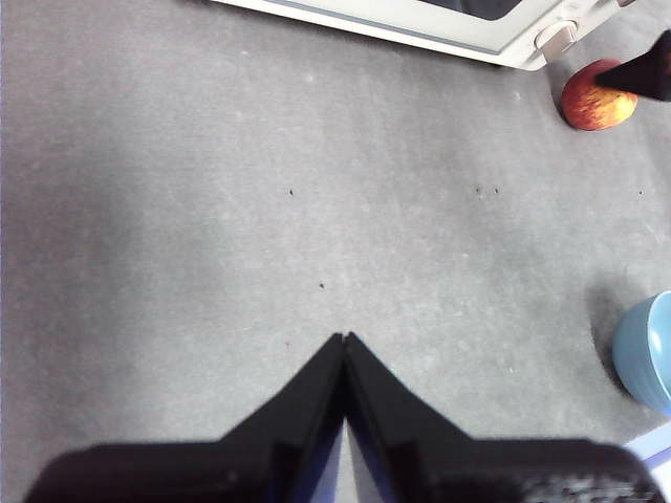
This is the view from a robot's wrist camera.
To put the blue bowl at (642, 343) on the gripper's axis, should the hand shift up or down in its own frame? down
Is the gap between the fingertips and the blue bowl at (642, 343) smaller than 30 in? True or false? true
